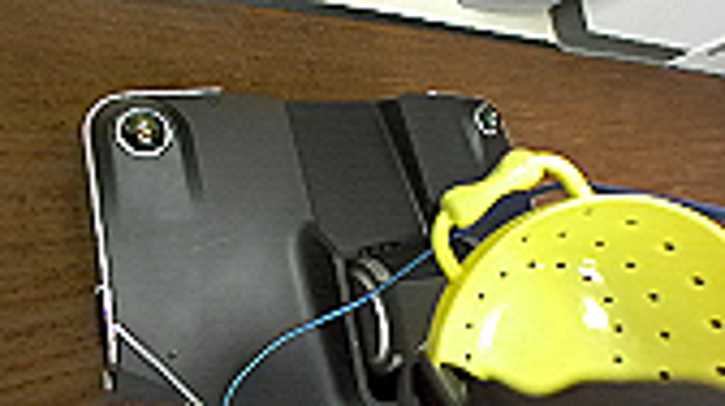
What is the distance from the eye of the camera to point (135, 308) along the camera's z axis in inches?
14.78

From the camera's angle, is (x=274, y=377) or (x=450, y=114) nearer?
(x=274, y=377)

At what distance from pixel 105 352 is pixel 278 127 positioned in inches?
12.01

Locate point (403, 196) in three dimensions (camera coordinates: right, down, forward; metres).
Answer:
(0.063, -0.010, 0.598)

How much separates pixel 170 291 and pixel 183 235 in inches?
2.31

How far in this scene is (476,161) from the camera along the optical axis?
0.657 meters

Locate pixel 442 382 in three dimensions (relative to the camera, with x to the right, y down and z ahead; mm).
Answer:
(26, 59, 128)

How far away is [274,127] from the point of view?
49.6cm

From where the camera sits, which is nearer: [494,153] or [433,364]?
[433,364]

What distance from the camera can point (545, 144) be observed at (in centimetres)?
85.8

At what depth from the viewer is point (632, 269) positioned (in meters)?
0.141

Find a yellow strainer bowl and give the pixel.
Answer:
(584, 295)

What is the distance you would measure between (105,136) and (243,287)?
213 millimetres

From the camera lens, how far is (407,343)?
370mm

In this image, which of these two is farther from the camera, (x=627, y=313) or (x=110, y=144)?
(x=110, y=144)

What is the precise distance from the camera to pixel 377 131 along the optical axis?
630 millimetres

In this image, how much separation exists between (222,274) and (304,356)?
125 millimetres

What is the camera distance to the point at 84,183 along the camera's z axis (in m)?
0.450
